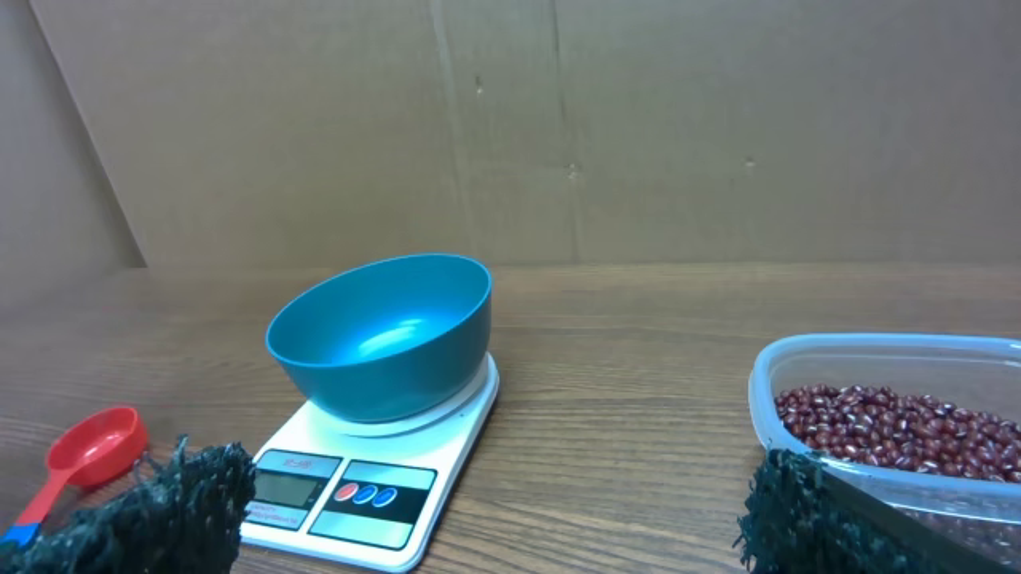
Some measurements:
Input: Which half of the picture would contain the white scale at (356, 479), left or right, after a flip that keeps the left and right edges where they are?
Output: left
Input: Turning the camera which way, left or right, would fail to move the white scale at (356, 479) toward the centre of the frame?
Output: right
